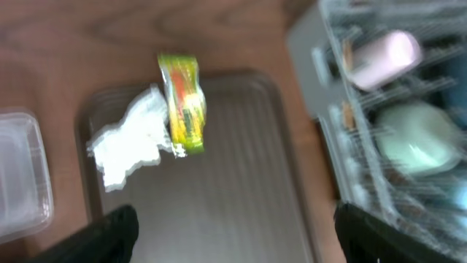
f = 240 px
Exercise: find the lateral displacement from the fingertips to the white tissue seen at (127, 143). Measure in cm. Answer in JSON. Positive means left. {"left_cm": 13.7}
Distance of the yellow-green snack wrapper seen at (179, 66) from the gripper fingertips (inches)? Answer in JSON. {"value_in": 10.9}
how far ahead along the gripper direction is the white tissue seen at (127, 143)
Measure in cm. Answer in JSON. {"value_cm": 19.2}
